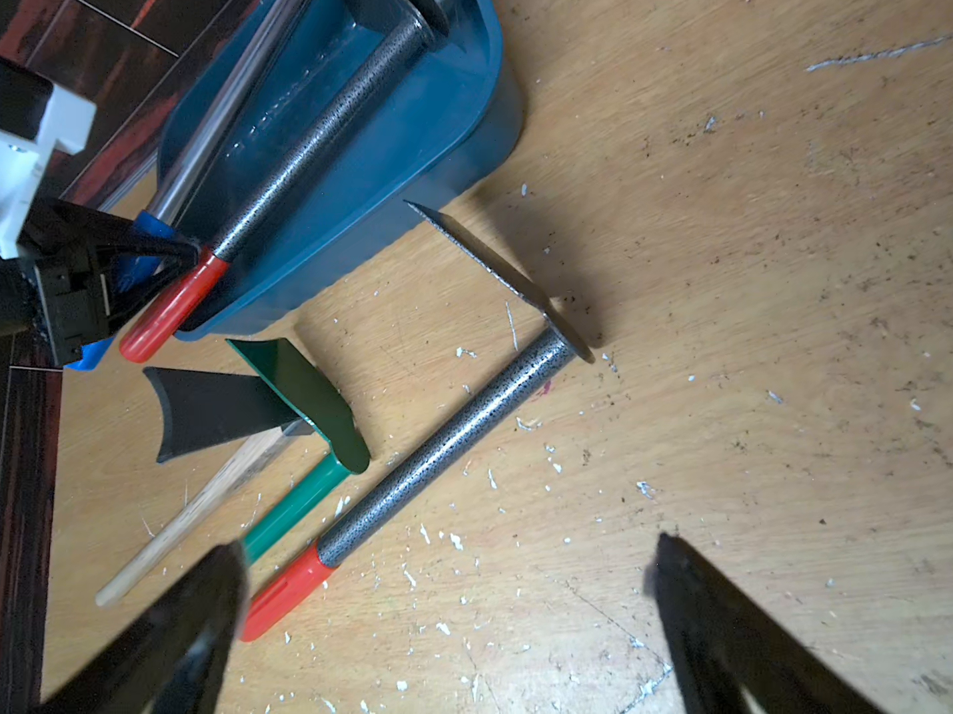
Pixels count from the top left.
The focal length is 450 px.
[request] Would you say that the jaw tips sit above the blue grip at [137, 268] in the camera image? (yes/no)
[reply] no
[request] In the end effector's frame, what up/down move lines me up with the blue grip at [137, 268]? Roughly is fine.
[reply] down 1 inch
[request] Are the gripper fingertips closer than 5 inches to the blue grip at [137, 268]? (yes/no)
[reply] no
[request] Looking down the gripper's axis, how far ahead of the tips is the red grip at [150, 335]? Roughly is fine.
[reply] 10 inches
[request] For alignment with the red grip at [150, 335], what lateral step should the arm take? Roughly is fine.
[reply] left 9 inches
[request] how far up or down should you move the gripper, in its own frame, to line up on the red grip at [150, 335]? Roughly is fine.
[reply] down 4 inches
